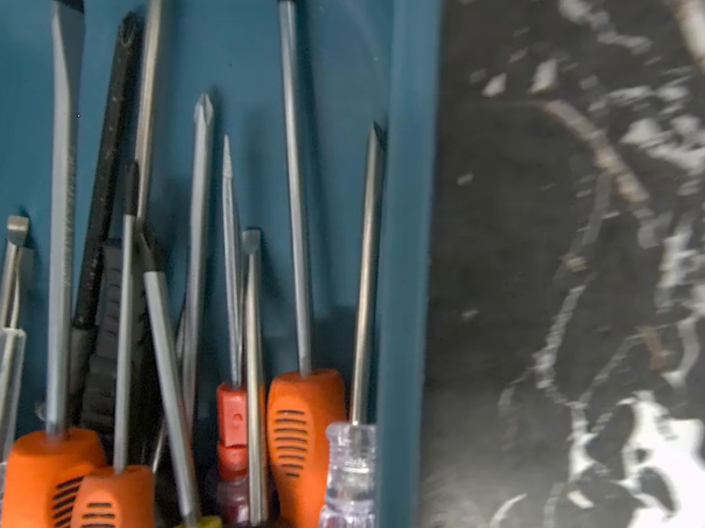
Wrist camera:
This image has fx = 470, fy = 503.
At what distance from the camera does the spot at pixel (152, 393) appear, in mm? 129 mm
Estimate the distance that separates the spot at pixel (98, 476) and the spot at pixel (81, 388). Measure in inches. 1.0 in
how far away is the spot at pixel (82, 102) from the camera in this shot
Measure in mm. 143 mm
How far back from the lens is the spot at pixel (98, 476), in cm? 11.0 cm
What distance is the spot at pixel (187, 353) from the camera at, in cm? 13.0 cm
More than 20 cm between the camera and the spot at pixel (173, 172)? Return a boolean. false
